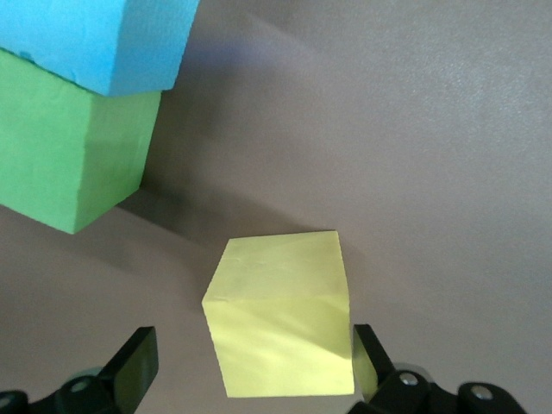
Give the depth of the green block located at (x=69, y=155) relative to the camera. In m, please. around 0.126 m
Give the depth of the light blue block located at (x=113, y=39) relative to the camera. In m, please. around 0.109 m
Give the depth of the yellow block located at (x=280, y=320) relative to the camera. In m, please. around 0.144 m
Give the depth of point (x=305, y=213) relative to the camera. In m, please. around 0.190 m
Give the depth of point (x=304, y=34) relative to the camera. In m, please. around 0.156 m
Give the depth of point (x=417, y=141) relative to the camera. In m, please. around 0.169 m
